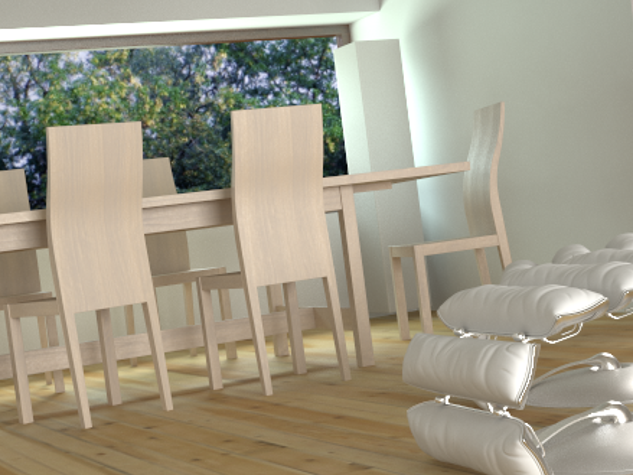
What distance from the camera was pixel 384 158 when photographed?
7.07m

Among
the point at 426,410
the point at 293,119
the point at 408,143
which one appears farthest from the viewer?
the point at 408,143

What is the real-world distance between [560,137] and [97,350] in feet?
8.20

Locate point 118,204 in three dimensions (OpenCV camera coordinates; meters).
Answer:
(-0.69, -0.12, 4.46)

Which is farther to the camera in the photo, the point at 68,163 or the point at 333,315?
the point at 333,315

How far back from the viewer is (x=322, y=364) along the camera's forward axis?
17.5ft

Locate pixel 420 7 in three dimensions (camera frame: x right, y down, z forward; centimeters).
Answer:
(58, -128, 718)

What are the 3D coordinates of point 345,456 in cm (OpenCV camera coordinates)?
(7, 55, 317)

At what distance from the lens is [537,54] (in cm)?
628

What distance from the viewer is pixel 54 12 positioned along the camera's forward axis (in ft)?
22.1

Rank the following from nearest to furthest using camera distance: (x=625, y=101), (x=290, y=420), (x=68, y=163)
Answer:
(x=290, y=420), (x=68, y=163), (x=625, y=101)

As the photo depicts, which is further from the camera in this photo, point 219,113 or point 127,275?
point 219,113

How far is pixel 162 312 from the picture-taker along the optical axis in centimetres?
692

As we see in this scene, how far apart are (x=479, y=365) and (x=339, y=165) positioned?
17.7ft

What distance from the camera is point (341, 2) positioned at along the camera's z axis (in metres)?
7.48

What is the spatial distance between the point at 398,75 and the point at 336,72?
0.37m

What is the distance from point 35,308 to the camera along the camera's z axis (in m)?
4.46

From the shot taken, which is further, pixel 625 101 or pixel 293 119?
pixel 625 101

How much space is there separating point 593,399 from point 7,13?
4.25 meters

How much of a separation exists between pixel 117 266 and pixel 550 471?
7.55ft

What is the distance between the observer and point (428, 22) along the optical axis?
7.12 metres

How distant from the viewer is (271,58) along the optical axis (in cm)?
774

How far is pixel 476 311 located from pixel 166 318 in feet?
14.0
